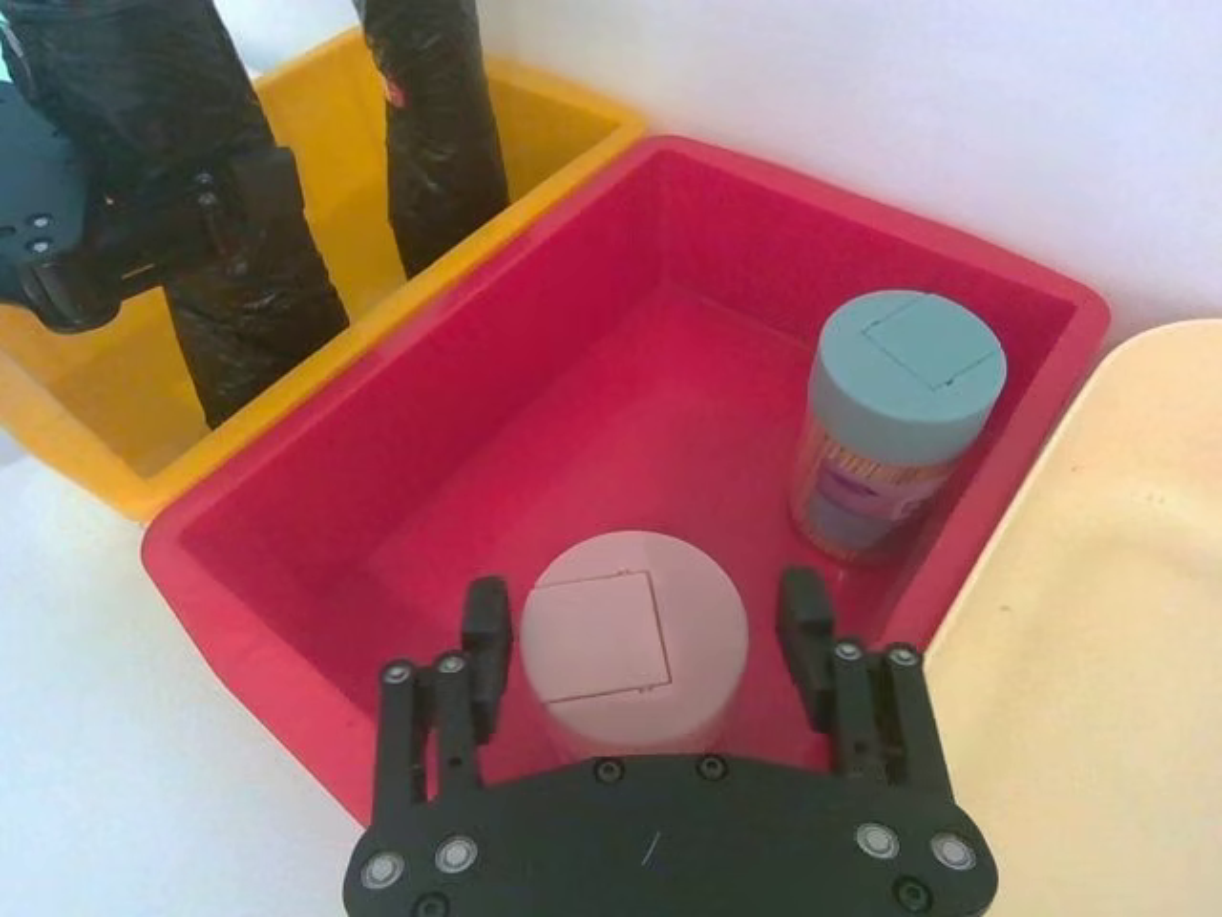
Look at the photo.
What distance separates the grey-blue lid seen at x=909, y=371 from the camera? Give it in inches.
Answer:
approx. 7.7 in
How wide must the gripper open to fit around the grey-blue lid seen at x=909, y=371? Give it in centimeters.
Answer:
approx. 4.7 cm
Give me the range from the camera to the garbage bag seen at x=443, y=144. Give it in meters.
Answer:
approx. 0.288 m
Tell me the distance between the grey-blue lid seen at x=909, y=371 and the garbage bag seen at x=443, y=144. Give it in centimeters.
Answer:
approx. 19.7 cm
